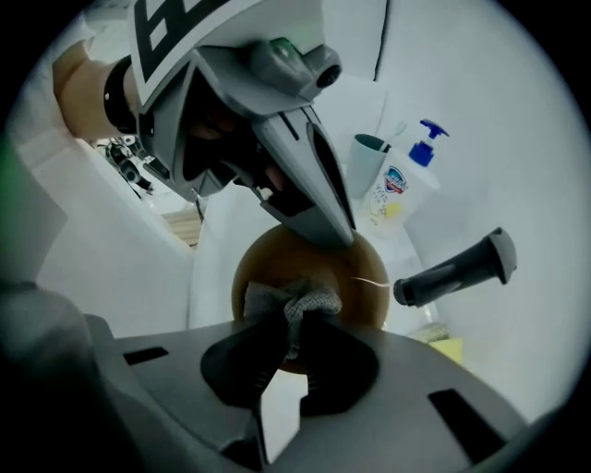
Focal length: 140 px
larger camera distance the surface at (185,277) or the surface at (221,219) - The surface at (221,219).
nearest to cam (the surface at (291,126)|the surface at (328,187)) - The surface at (291,126).
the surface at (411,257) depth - 0.22 m.
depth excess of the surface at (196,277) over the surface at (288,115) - 0.15 m.
